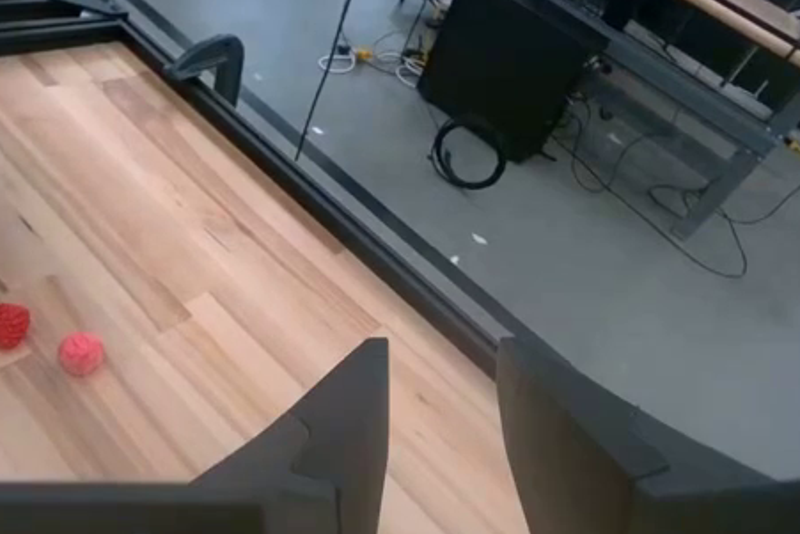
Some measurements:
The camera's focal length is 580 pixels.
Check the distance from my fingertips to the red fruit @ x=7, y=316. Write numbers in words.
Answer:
thirty-four centimetres
